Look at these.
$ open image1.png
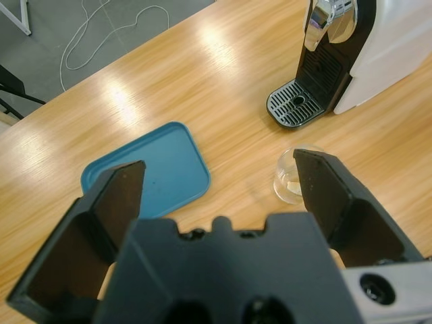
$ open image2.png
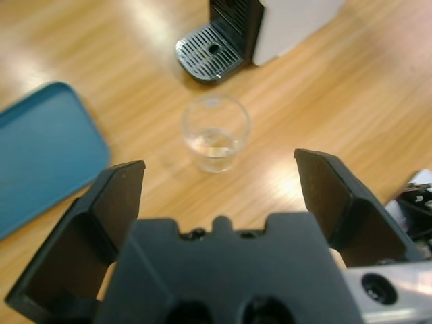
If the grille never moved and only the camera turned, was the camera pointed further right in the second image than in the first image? Yes
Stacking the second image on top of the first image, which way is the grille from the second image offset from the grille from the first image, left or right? Left
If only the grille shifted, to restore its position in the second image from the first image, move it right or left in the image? Left
